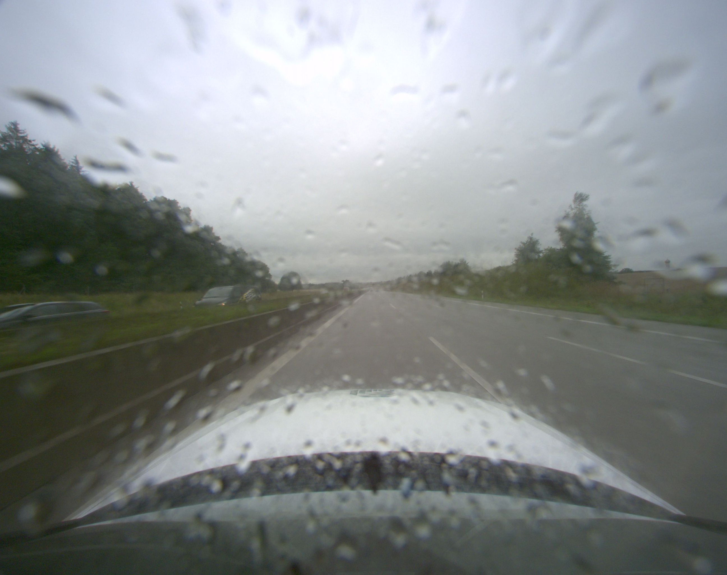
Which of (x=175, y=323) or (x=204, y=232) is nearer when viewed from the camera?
(x=175, y=323)

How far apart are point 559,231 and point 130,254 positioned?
7089 centimetres

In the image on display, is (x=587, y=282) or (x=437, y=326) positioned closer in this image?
(x=437, y=326)

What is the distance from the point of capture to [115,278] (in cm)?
4016

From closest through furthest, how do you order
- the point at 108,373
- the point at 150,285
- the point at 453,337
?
the point at 108,373 → the point at 453,337 → the point at 150,285

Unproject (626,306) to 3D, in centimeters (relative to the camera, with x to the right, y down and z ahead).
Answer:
(1575, 124, 1660)

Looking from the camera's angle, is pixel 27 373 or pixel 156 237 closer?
pixel 27 373

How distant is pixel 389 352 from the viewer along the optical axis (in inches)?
251

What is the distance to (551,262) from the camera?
3641cm

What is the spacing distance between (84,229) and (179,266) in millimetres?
18847

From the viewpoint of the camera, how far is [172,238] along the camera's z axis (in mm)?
55035

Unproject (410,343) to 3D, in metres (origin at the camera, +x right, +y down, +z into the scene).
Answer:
(1.14, 1.55, 7.39)

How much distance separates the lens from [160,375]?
351 centimetres

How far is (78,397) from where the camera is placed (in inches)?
99.6

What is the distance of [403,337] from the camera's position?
828 cm

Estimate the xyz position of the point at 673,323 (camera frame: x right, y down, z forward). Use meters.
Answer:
(11.74, 1.41, 10.49)

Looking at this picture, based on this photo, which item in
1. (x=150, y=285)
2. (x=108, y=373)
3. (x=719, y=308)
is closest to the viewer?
(x=108, y=373)

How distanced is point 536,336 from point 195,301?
44.2m

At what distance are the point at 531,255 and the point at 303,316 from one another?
47617mm

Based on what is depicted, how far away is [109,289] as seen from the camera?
39237mm

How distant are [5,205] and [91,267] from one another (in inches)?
390

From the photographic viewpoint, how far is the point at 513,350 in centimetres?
644

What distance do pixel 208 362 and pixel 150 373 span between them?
1.16 meters
